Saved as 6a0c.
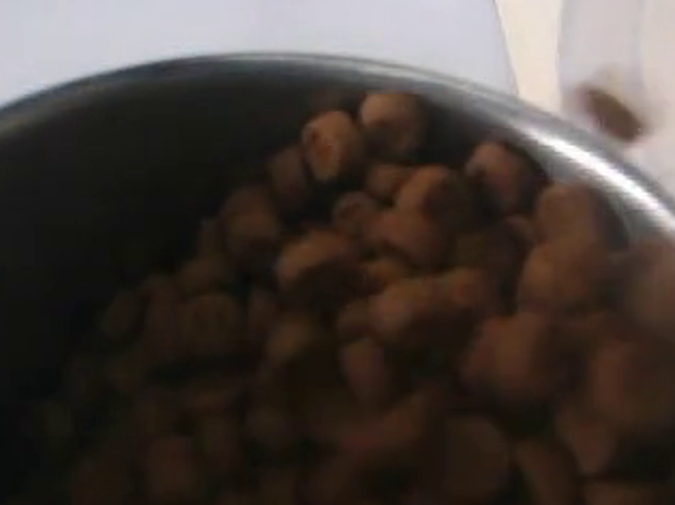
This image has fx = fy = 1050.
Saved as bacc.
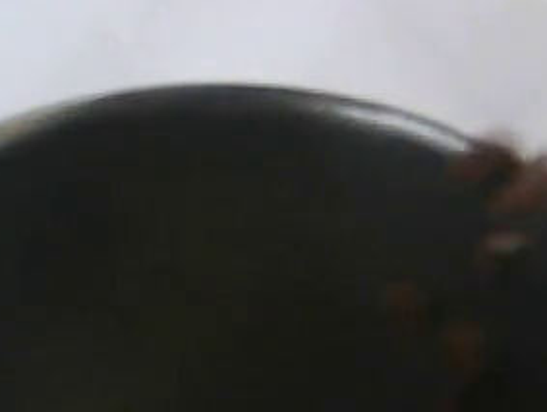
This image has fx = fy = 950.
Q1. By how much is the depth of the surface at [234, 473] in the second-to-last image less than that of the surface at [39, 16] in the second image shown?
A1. 38cm

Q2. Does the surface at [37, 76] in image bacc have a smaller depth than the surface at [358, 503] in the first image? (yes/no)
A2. No

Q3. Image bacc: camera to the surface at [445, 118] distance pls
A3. Approximately 44cm

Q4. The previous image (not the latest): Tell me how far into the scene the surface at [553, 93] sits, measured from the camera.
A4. Approximately 46cm

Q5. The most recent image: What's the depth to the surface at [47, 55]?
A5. Approximately 46cm

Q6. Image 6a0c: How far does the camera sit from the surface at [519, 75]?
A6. Approximately 49cm

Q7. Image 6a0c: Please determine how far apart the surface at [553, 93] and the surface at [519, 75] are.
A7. Approximately 3cm

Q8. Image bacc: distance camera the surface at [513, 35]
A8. Approximately 44cm

